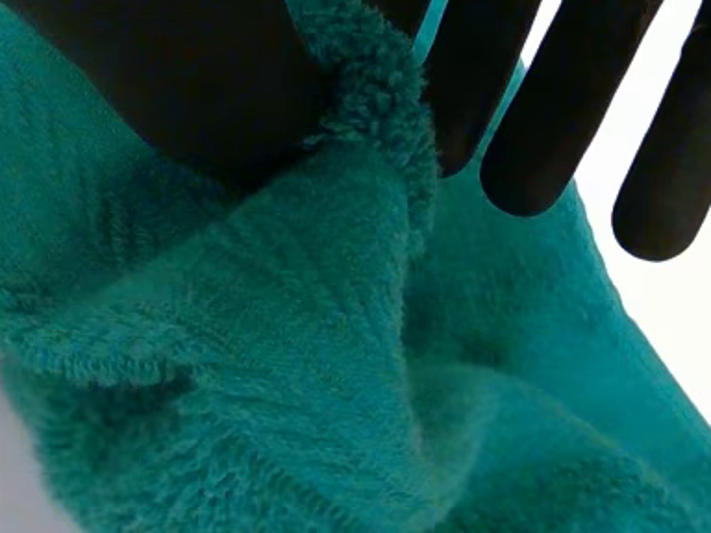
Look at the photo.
Seen from the camera, point 24,498 lies at a depth of 12 cm.
Of the two, point 656,297 and point 589,15, the farther is point 656,297.
The estimated distance from point 589,15 to point 17,517 is 13 cm.
The distance from the camera to point 504,10 comes out to 12 cm.
As far as I can tell, point 645,0 is 12 cm from the camera.
Going straight from point 656,297 to point 504,10 covers 14 cm.
